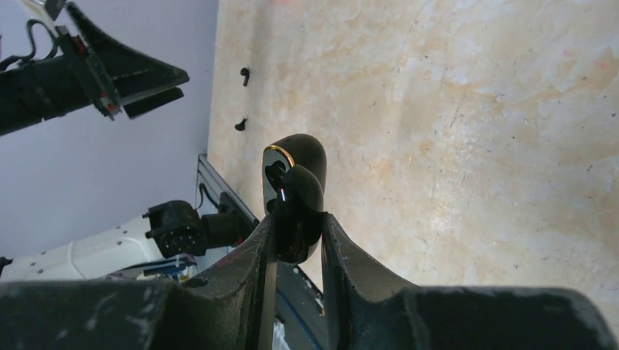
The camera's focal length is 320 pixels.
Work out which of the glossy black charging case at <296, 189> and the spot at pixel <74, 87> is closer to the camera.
It looks like the glossy black charging case at <296, 189> is nearer.
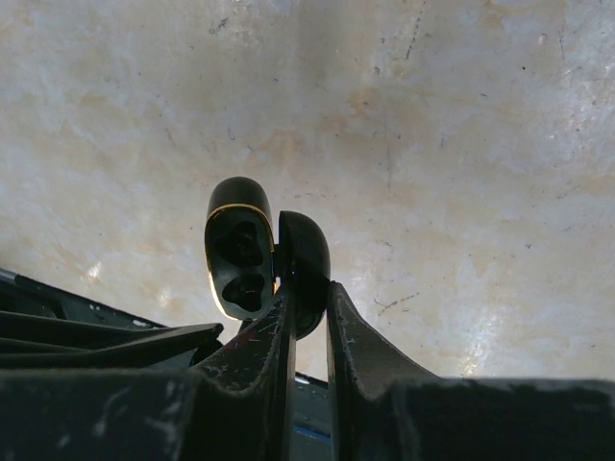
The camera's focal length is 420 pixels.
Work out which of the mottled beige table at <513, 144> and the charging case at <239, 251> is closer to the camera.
It looks like the charging case is nearer.
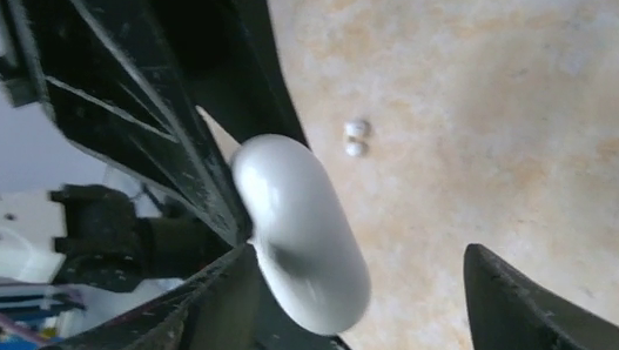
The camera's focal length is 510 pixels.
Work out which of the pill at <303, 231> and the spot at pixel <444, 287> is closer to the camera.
It looks like the pill at <303, 231> is nearer.
